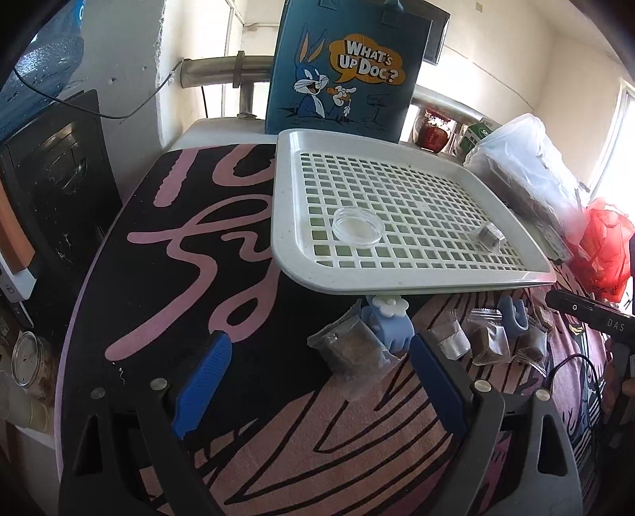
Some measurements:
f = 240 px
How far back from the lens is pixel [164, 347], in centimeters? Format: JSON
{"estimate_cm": 11.3}

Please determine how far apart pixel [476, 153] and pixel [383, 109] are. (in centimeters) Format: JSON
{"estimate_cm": 22.6}

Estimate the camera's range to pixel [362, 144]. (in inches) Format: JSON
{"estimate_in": 11.9}

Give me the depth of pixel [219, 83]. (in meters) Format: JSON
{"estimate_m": 0.344}

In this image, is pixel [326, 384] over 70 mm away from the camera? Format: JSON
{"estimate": true}

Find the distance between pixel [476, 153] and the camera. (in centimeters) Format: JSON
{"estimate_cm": 40.2}

